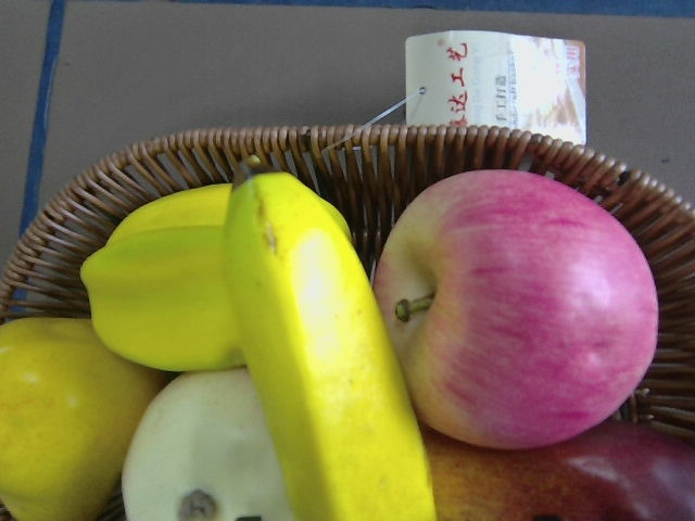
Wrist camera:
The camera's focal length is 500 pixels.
What distance is there between the surface at <529, 306> and the surface at <54, 183>? A rough figure will do. Roughly 25 centimetres.
Check whether the distance from the camera to the surface at <515, 422> is below 5.8 centimetres. (yes/no) No.
What's the camera's distance to the surface at <529, 306>? A rough figure will do. Roughly 12 centimetres.
Please compare the surface at <93, 83> and the surface at <470, 105> and say which is nearer to the camera. The surface at <470, 105>.
Is the surface at <95, 58> further away from the camera than the surface at <500, 84>? (yes/no) Yes.
How far do you reckon the surface at <515, 422> is from the surface at <470, 105>? A rough figure will do. Roughly 12 centimetres.
Depth reading at the surface at <54, 183>? A rough figure will do. Roughly 26 centimetres.
